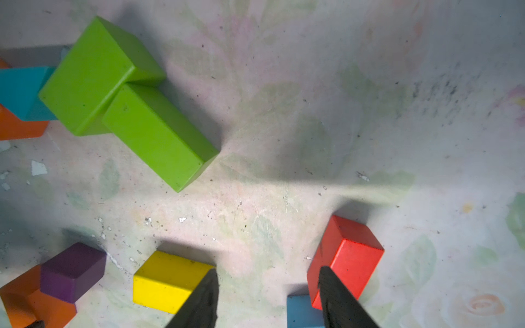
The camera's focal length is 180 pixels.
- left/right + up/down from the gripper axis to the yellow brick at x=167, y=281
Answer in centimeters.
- 7.7 centimeters to the left, then 5.3 centimeters down
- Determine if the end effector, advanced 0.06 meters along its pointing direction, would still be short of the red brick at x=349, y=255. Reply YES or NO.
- NO
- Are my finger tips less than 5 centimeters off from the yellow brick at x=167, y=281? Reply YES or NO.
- NO
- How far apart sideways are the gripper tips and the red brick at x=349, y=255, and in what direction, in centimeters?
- 5.7 centimeters to the right
